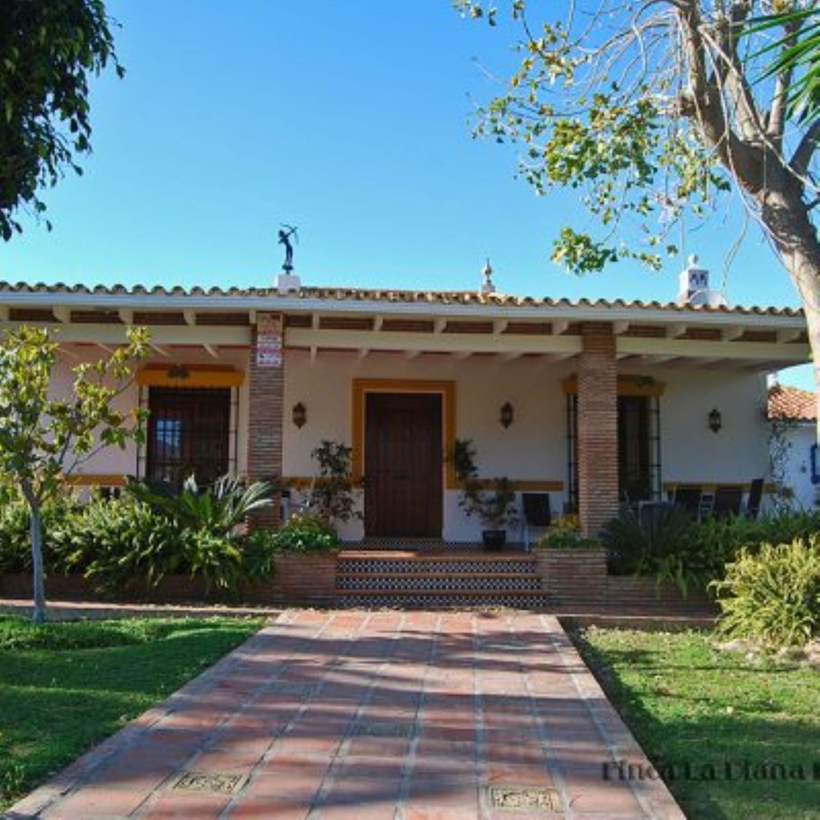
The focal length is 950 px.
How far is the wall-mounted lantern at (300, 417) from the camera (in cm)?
1330.5
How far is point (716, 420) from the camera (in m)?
14.062
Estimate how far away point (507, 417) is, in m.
13.602
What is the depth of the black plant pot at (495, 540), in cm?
1232.0
